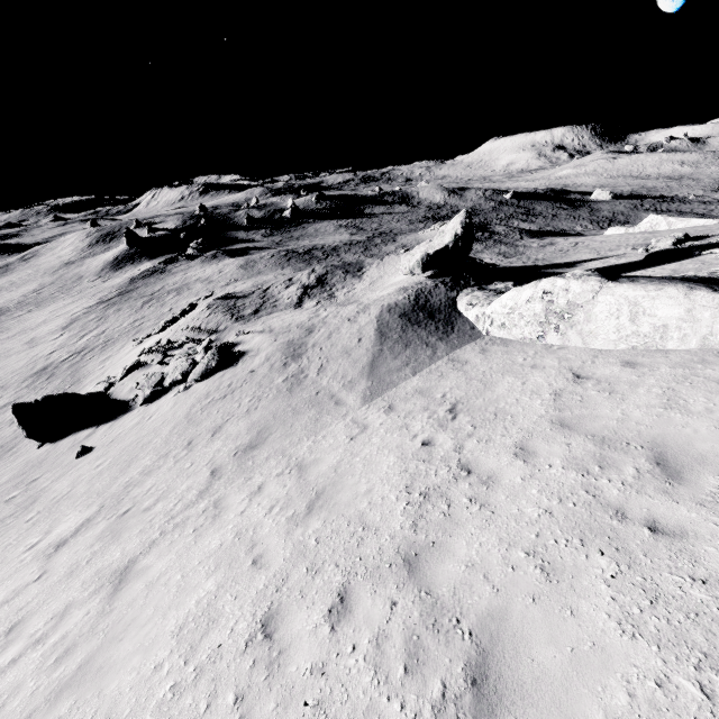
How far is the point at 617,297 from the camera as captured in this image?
9.62m

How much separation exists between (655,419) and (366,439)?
19.3 feet

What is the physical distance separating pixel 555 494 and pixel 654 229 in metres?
40.5

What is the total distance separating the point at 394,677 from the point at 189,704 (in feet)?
8.63

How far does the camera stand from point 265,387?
1377 centimetres

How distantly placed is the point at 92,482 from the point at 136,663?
28.9 feet

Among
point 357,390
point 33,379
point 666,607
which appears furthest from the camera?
point 33,379

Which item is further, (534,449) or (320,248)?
(320,248)

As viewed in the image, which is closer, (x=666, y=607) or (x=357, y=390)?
(x=666, y=607)

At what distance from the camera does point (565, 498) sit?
5387 mm

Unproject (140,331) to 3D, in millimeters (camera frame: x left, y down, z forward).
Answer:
(18937, -2385, 31156)

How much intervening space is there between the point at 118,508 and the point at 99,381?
627 inches

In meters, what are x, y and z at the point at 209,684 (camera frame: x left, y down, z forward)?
(1.90, 4.12, 4.56)

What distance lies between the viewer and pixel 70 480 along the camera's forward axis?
12711mm

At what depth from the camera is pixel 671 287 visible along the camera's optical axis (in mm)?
9133

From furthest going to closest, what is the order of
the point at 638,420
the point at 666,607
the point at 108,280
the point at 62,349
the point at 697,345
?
the point at 108,280 → the point at 62,349 → the point at 697,345 → the point at 638,420 → the point at 666,607

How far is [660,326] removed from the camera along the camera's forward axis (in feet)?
29.2

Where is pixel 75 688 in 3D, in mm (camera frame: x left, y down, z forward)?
(4149, 4806, 5258)

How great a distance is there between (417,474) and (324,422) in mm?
4380

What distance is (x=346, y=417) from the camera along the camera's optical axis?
10.9 meters

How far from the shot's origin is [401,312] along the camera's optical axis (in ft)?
50.2

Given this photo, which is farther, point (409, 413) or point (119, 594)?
point (409, 413)

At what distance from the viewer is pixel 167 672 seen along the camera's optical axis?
4.93 meters
